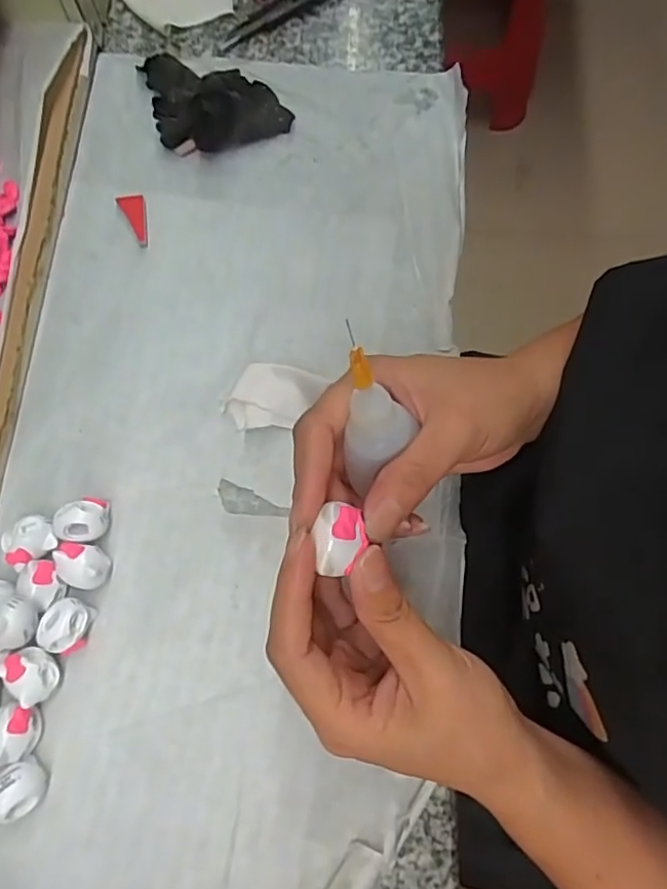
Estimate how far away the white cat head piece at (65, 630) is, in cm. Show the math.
Edges: (76, 598), (53, 654)
Physical size ≈ 2.9 cm
Size in pixels = √((76 - 53)² + (654 - 598)²) = 61 px
Focal length ≈ 590 px
Depth = focal length × physical size / size in pixels = 590 × 2.9 / 61 = 28.0 cm
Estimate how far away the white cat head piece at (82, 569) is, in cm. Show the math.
Edges: (55, 566), (111, 566)
Physical size ≈ 2.8 cm
Size in pixels = 111 - 55 = 56 px
Depth = focal length × physical size / size in pixels = 590 × 2.8 / 56 = 29.5 cm
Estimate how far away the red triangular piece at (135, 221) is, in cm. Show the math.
Edges: (118, 196), (146, 246)
Physical size ≈ 3.4 cm
Size in pixels = √((146 - 118)² + (246 - 196)²) = 57 px
Depth = focal length × physical size / size in pixels = 590 × 3.4 / 57 = 35.2 cm
